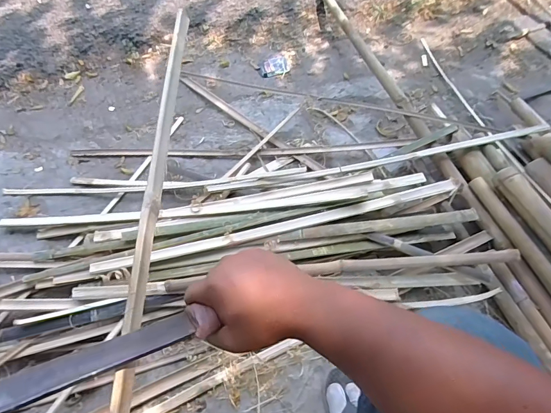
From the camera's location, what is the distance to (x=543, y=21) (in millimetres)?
1522

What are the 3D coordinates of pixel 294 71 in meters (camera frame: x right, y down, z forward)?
(0.067, -0.502, 1.383)

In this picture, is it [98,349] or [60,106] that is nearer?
[98,349]

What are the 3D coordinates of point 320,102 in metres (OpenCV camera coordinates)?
(0.149, -0.349, 1.258)

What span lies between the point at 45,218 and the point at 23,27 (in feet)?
3.32

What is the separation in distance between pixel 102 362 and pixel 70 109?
1246 mm

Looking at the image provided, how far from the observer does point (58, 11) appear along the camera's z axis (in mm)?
1532

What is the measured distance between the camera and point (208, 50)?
144.6cm

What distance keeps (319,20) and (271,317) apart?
1487 millimetres

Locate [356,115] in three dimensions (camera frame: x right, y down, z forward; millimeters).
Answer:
(264, -299, 1238)

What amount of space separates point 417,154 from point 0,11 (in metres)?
1.84

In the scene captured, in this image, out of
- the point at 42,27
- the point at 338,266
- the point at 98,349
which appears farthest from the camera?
the point at 42,27

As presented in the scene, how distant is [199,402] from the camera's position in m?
0.72

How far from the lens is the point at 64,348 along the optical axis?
76.0 centimetres

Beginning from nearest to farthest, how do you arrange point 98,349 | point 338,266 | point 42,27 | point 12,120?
point 98,349, point 338,266, point 12,120, point 42,27

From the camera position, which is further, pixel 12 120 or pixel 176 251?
pixel 12 120

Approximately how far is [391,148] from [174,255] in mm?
688

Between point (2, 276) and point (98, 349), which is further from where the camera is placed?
point (2, 276)

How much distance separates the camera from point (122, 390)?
316mm

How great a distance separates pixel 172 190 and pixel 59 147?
18.85 inches

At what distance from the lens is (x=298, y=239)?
2.828 ft

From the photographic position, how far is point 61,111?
1291 millimetres

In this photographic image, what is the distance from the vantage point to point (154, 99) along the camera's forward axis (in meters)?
1.29
